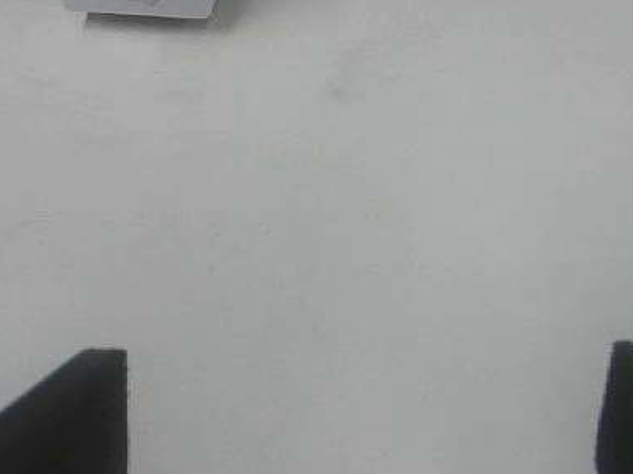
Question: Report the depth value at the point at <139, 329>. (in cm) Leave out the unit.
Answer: 40.5

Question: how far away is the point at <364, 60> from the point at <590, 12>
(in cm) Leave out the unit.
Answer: 16.1

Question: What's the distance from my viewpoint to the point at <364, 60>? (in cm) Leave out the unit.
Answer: 51.3

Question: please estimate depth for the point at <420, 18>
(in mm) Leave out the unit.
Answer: 537

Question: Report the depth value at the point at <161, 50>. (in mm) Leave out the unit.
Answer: 523

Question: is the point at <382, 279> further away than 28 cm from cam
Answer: yes

